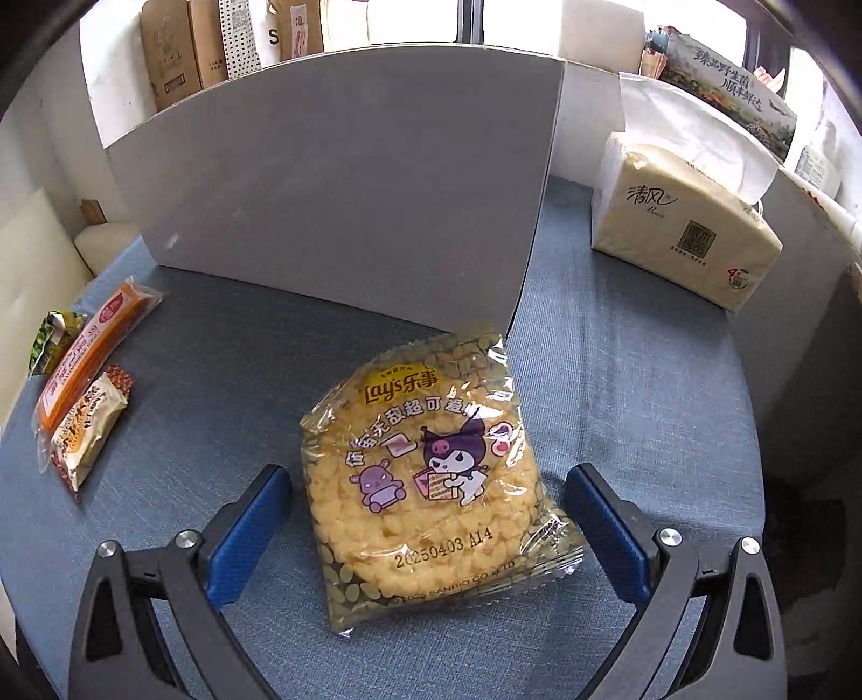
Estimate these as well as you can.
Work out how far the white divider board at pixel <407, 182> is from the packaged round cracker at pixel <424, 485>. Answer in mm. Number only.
97

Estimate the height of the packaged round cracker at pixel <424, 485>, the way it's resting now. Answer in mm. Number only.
21

